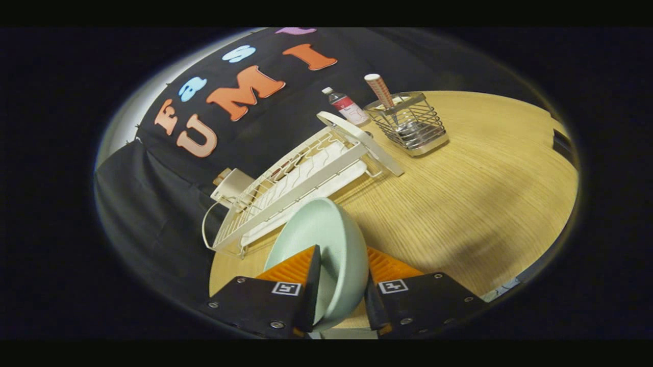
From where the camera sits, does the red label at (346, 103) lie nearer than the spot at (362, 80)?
Yes
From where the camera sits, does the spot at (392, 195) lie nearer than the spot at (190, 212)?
Yes
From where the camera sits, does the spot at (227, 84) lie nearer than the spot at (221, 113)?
Yes
